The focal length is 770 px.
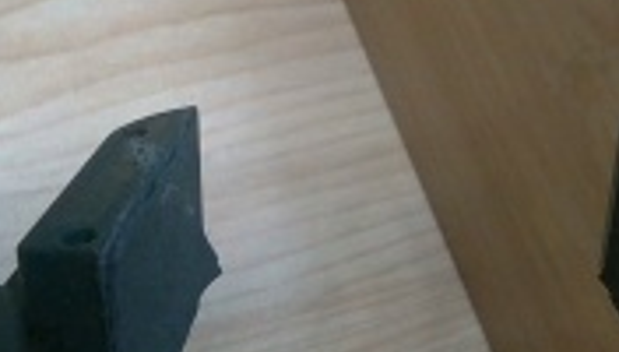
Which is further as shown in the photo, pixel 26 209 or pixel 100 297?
pixel 26 209

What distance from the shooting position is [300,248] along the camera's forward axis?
0.158 metres

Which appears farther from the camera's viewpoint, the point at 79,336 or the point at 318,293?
the point at 318,293

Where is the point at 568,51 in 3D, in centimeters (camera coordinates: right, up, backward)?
(4.5, 2.2, -13.2)

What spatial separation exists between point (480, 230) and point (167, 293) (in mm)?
88

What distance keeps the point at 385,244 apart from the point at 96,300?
3.94 inches

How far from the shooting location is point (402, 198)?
0.173 m

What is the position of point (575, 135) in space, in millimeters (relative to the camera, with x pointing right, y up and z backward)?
(47, 7, -133)

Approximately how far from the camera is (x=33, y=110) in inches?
6.02

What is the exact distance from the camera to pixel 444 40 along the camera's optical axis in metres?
0.162

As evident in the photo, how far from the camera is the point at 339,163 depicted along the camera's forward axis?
6.76 inches

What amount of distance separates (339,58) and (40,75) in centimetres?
7.0

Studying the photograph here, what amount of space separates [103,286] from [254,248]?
0.084 m

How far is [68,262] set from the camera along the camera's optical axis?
0.071 m

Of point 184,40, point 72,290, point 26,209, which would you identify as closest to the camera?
point 72,290

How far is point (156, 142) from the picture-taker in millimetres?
90

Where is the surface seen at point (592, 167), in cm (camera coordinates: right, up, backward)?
(4.9, 0.2, -13.0)

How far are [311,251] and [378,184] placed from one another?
24 mm

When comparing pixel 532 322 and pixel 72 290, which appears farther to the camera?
pixel 532 322

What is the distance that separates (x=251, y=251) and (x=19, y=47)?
64 mm

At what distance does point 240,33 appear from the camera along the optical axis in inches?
7.09

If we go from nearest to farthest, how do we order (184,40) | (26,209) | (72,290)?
(72,290) < (26,209) < (184,40)

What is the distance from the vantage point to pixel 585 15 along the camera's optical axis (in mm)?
127
